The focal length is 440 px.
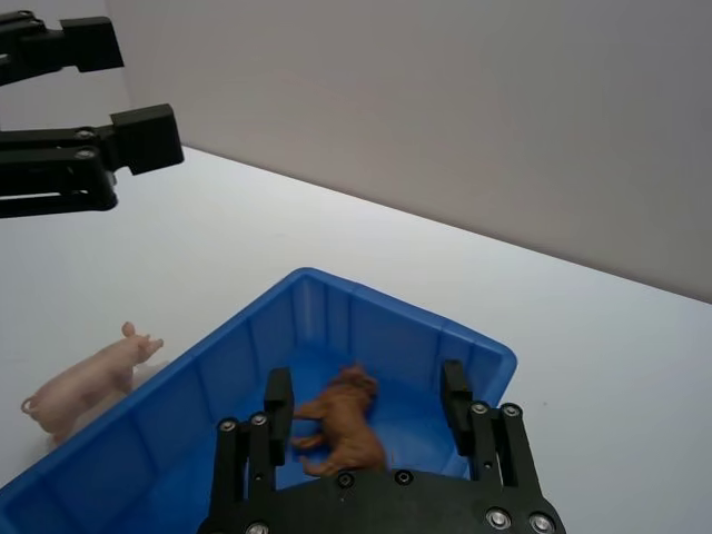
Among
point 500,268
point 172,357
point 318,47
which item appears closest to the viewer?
point 172,357

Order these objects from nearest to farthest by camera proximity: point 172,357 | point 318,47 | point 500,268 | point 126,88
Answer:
point 172,357
point 500,268
point 318,47
point 126,88

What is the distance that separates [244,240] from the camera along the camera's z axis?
0.519 m

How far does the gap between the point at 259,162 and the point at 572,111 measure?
446 mm

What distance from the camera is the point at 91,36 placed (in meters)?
0.175

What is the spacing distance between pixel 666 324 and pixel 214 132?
2.181 ft

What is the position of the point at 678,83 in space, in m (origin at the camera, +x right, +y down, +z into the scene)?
(0.283, -0.160, 0.379)

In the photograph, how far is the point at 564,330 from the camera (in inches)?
15.86

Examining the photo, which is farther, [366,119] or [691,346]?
[366,119]

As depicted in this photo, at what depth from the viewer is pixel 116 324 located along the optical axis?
1.336 ft

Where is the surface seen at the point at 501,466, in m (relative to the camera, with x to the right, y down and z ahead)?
(0.045, 0.061, 0.133)

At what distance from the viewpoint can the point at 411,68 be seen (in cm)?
49.5

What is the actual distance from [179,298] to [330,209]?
0.229 metres

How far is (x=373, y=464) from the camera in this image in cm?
27.4

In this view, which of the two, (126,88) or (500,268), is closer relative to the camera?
(500,268)

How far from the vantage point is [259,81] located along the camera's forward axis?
616 millimetres

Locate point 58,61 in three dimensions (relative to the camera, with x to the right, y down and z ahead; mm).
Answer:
(-118, -82, 173)

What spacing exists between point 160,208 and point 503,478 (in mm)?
556

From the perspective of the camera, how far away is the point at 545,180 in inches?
18.81

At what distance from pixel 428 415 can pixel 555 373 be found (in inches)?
4.79

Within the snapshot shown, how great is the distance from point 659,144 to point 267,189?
463mm

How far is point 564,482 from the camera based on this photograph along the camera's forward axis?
28.9cm
